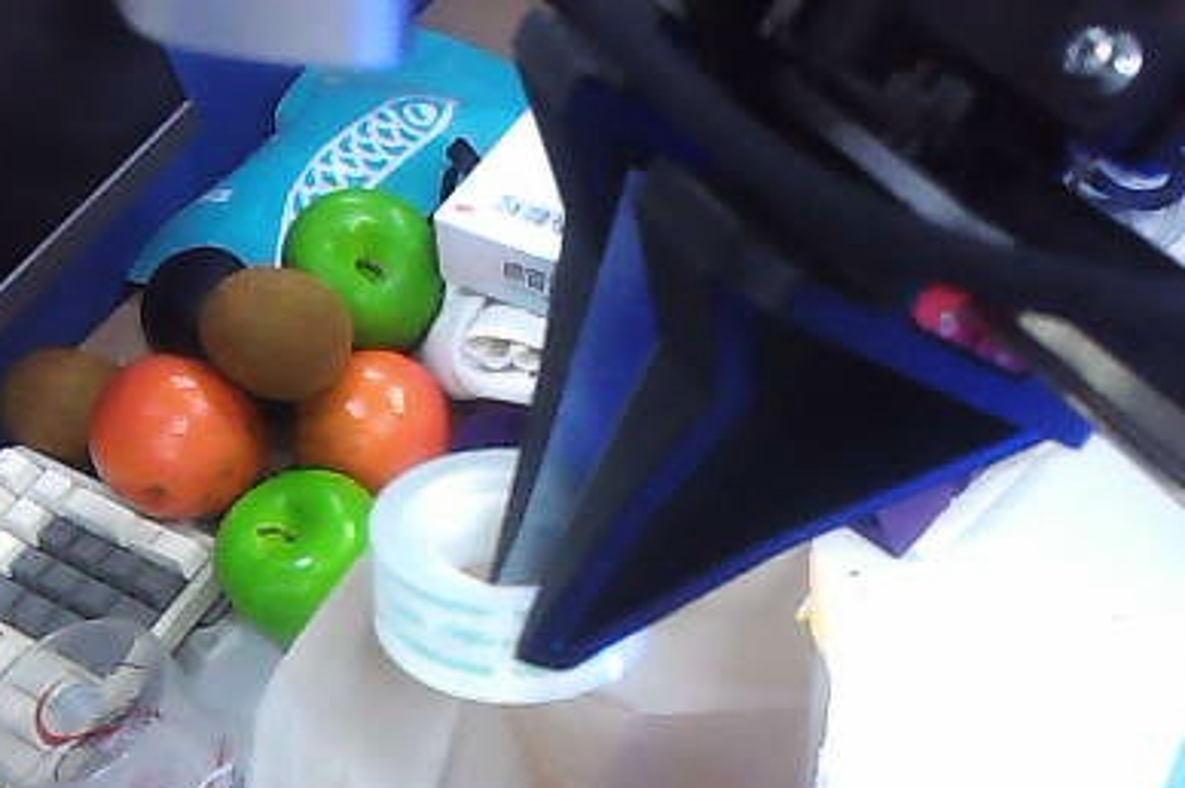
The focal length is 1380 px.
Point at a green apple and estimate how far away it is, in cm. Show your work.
Position in the image: (364, 242)
Edges: (320, 200), (429, 324)
Span in the image = √((429 - 320)² + (324 - 200)²) = 165 px
True span ≈ 7.8 cm
Distance = focal length × true span / span in the image = 1380 × 7.8 / 165 = 65.2 cm
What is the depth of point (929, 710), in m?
0.586
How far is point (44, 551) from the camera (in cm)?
65.4
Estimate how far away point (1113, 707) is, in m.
0.573
